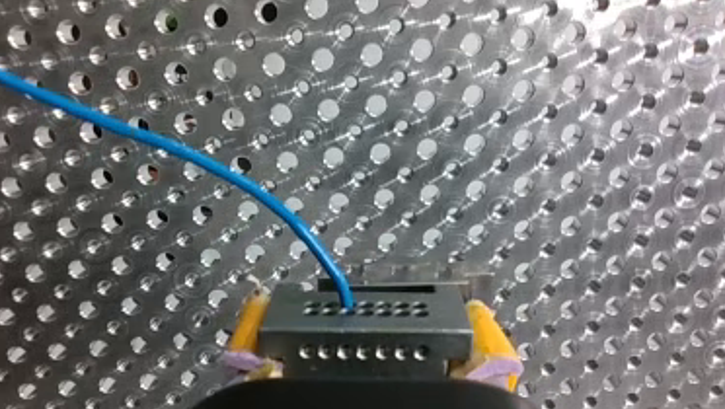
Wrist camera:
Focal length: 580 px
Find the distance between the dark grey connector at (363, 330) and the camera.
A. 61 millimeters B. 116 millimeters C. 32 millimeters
B
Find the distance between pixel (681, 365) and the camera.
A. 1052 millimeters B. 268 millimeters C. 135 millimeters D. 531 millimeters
B
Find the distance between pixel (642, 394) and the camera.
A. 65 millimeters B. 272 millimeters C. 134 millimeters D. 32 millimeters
B
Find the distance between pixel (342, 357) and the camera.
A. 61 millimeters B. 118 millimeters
B
